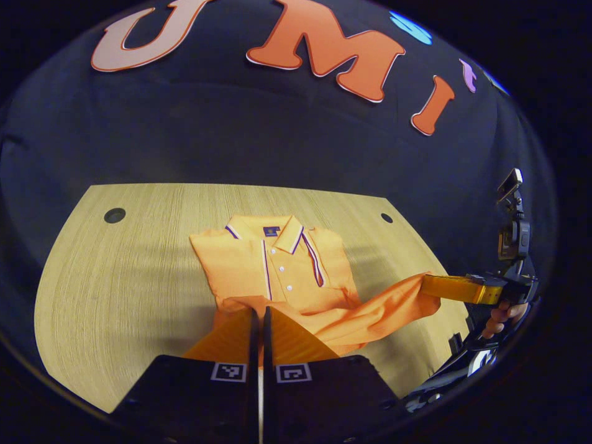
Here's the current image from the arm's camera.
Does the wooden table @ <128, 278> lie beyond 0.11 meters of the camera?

yes

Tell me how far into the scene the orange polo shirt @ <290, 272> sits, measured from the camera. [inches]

14.0 inches

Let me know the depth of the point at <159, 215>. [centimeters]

36.6 centimeters

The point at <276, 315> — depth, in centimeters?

12.8 centimeters

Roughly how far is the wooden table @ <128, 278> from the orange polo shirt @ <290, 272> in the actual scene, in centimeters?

29.1 centimeters

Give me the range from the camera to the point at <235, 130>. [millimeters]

392 millimeters

